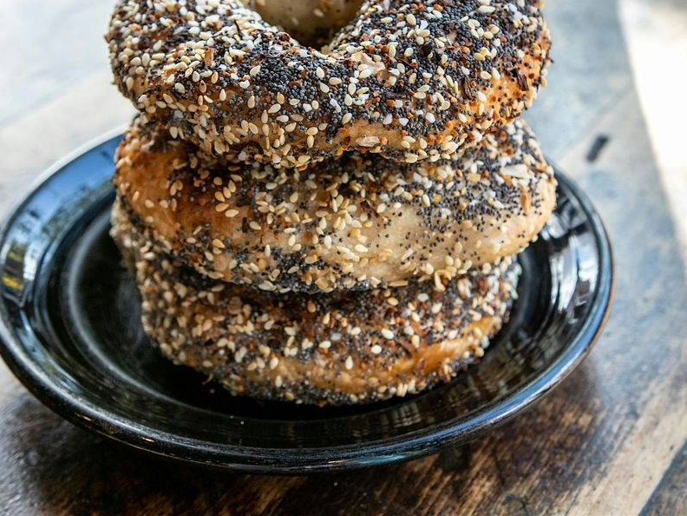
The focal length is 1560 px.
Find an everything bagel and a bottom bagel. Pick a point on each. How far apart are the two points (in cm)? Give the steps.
Everything bagel: pixel (336, 213), depth ≈ 41.0 cm
Bottom bagel: pixel (317, 328), depth ≈ 42.5 cm
Gap across the image ≈ 3.2 cm
Depth gap = 42.5 − 41.0 = 1.5 cm
Straight-line distance = √(gap across the image² + depth gap²) = √(3.2² + 1.5²) = 3.5 cm
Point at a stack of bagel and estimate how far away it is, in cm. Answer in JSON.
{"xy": [328, 146], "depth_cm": 39.0}
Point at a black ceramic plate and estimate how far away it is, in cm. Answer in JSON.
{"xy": [195, 416], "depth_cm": 40.8}
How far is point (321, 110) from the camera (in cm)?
38.6
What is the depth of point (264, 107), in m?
0.39
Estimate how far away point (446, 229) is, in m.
0.42
